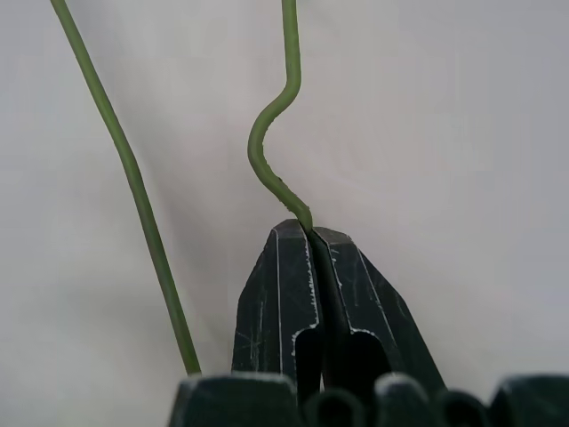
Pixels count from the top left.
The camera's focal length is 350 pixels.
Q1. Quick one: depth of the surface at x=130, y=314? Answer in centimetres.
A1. I'd estimate 10.9 cm.

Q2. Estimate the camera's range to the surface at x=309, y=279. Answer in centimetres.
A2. Looks like 6.8 cm.

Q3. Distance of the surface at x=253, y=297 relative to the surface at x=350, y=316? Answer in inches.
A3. About 0.7 in apart.

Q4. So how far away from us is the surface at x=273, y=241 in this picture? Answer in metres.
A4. That's 0.078 m.

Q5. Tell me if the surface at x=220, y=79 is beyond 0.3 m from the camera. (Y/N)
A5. N

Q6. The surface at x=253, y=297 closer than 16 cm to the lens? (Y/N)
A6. Y

